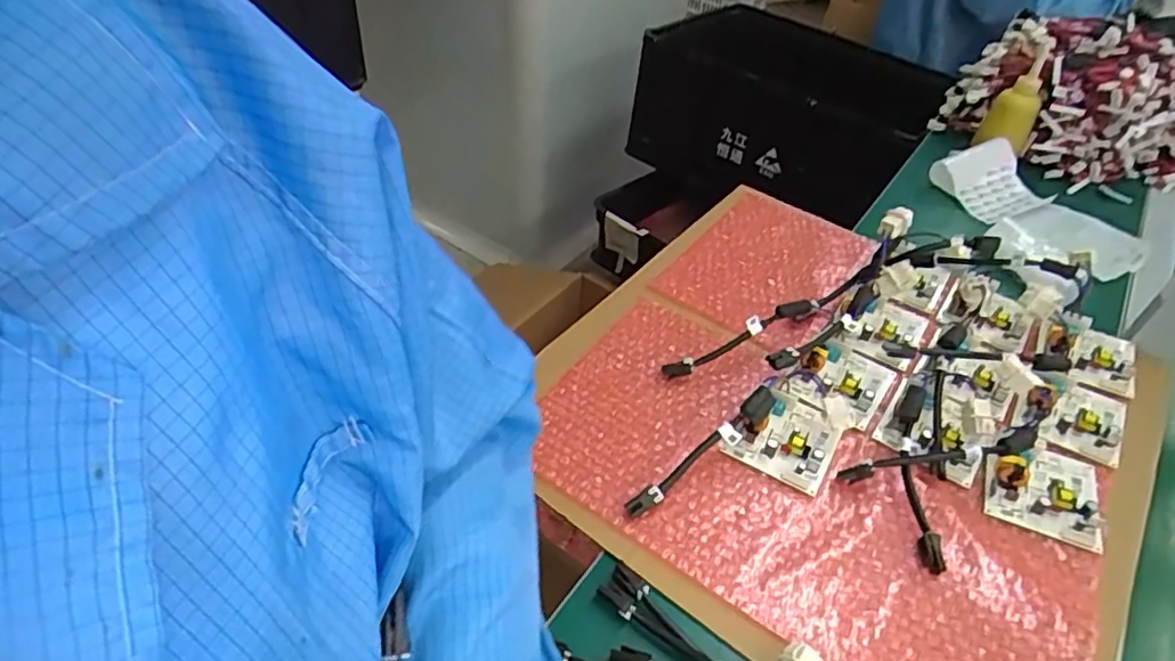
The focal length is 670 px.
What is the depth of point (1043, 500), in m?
0.54
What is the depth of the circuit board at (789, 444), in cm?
57.8
